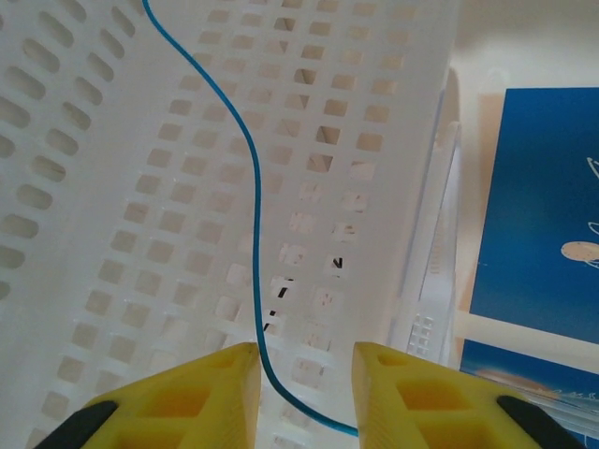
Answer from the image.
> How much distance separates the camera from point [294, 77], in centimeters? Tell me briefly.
The camera sees point [294, 77] at a depth of 12.8 centimeters.
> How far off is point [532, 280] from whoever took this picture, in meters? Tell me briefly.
Looking through the camera, point [532, 280] is about 0.421 meters away.
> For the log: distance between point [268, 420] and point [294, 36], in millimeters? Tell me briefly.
Measured point to point, point [268, 420] and point [294, 36] are 125 millimeters apart.
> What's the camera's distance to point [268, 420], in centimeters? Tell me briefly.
The z-distance from the camera to point [268, 420] is 9.8 centimeters.
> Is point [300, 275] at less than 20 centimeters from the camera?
Yes
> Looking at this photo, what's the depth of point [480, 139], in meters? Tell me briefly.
Point [480, 139] lies at roughly 0.283 meters from the camera.
